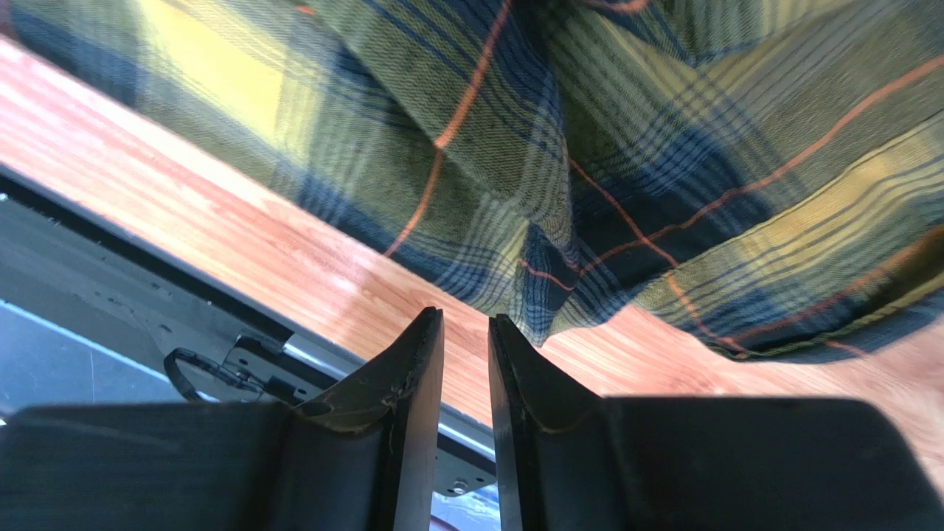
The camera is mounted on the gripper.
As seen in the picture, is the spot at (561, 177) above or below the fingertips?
Above.

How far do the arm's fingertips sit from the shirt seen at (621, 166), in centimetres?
7.5 cm.

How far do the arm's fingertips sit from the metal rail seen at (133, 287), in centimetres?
23.4 cm.

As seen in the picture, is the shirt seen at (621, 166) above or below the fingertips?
Above.

